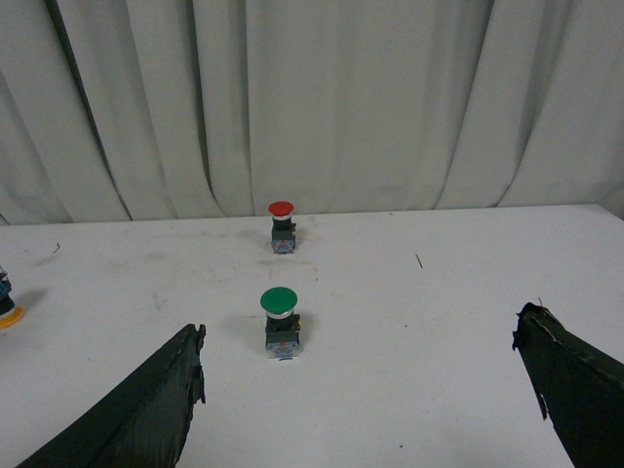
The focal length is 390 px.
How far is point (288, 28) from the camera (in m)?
0.525
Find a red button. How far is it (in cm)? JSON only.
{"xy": [280, 209], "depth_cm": 58.4}
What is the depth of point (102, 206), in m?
0.692
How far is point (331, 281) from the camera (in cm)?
54.8
